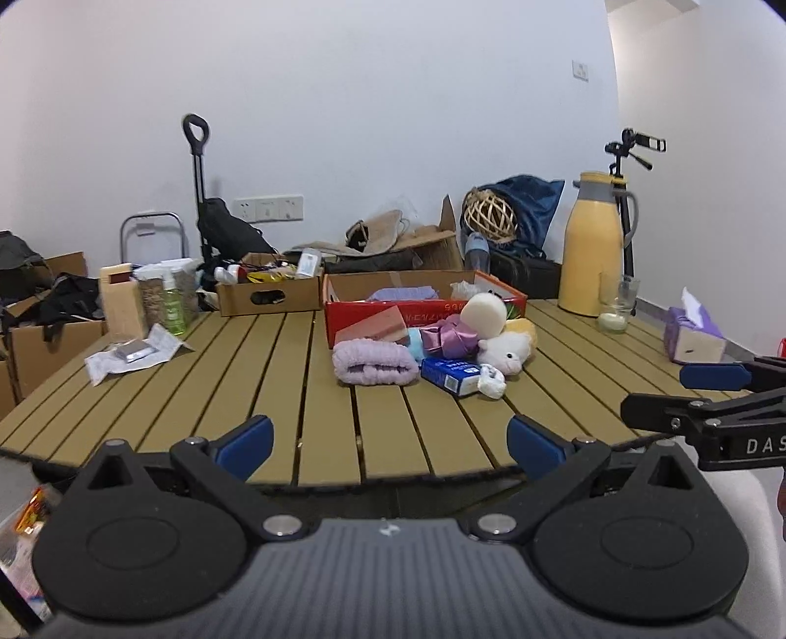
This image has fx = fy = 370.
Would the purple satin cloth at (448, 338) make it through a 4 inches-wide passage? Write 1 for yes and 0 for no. 1
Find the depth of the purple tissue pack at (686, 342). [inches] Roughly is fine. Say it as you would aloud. eighteen inches
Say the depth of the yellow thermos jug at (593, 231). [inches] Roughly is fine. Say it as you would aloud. twenty-six inches
